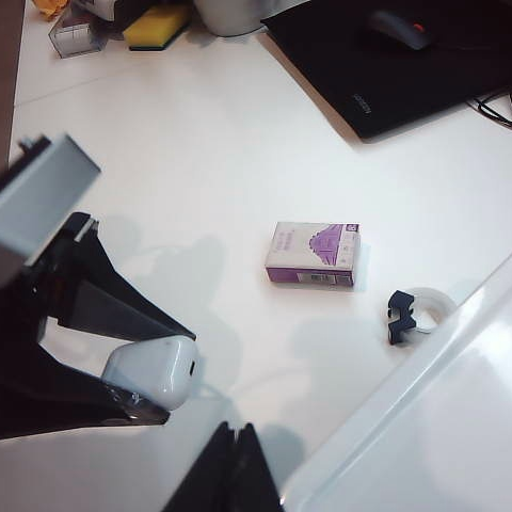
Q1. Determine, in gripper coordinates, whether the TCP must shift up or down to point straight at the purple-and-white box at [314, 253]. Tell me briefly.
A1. You'd move down.

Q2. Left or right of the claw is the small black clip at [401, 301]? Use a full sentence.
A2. Aligning the TCP with the small black clip at [401, 301] requires a shift to the right.

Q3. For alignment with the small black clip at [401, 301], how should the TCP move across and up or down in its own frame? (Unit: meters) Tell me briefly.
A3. Shift 0.094 m to the right and 0.143 m down.

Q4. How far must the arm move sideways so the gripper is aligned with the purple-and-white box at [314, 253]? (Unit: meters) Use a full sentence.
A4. The left/right gap between the gripper fingers and the purple-and-white box at [314, 253] measures 0.029 m to the right.

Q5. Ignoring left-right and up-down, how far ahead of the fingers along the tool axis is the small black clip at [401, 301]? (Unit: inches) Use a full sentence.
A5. The approach depth from the fingertips to the small black clip at [401, 301] is about 9.4 in.

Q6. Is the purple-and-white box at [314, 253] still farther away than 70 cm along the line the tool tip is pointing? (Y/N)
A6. N

